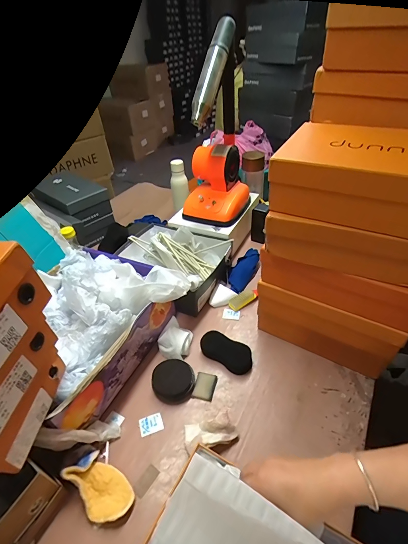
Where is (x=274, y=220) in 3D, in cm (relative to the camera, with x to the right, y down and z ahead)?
(12.1, -8.7, 50.6)

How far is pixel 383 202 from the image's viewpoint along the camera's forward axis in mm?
414

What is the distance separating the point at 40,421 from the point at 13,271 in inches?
10.41

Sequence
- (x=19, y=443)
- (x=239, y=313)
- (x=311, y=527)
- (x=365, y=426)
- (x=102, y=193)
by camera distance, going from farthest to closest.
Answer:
(x=102, y=193), (x=239, y=313), (x=365, y=426), (x=19, y=443), (x=311, y=527)

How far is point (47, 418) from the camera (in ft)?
1.582

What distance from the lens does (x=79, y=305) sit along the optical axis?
2.072 feet

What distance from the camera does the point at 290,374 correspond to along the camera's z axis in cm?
66.8

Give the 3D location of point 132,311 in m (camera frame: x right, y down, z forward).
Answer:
(-0.162, 0.089, 0.672)

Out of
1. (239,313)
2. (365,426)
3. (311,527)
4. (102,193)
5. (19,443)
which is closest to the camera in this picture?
(311,527)

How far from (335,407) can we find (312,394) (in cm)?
4.7

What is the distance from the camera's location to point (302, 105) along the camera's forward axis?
1.113m

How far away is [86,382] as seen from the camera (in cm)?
53.3

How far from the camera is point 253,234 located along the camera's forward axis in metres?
1.031

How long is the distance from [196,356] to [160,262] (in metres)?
0.364

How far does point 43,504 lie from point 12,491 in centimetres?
5.8

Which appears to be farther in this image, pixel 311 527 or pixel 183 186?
pixel 183 186

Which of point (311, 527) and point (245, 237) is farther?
point (245, 237)

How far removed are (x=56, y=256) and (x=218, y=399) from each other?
1.780 feet

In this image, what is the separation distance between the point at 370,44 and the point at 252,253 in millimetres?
539

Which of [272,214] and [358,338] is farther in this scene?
[358,338]

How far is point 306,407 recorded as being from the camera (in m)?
0.607

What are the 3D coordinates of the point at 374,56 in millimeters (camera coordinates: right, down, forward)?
(326, -411, 566)

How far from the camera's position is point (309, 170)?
0.432 metres
